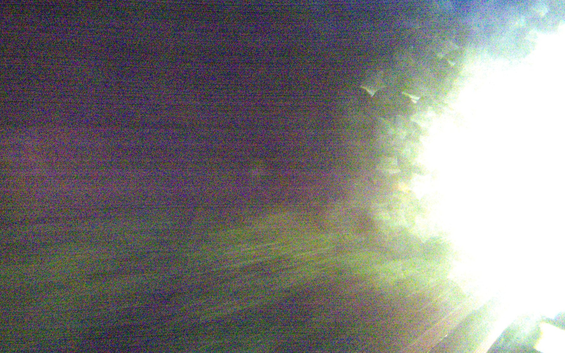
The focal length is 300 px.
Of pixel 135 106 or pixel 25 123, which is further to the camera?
pixel 135 106

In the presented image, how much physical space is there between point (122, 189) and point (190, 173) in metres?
1.06

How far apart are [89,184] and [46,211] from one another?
512mm

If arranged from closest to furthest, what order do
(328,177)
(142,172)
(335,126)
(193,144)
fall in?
(142,172) → (193,144) → (328,177) → (335,126)

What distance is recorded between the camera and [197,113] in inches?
241

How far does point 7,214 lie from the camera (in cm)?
283

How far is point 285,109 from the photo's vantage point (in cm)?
810

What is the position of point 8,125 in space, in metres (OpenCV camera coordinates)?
(-3.21, -0.58, 3.50)

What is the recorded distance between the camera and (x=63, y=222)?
300 cm

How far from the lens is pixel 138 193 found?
383 cm

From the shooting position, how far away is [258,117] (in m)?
7.25

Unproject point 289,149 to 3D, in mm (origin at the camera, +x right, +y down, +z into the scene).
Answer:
(156, -577, 6801)

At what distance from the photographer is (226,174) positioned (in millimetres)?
4969

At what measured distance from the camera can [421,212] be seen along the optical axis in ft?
25.6

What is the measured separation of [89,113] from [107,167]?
1.24 meters

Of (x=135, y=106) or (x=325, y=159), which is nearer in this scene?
(x=135, y=106)

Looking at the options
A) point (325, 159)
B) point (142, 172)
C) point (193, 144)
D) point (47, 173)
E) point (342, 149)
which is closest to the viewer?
point (47, 173)

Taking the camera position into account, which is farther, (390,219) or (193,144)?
(390,219)

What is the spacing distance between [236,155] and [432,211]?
572cm

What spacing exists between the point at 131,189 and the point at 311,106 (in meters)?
5.93

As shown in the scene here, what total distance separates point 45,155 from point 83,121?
0.82 metres

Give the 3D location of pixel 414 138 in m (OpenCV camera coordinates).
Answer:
(4.86, -1.34, 11.20)

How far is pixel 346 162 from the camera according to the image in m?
7.69
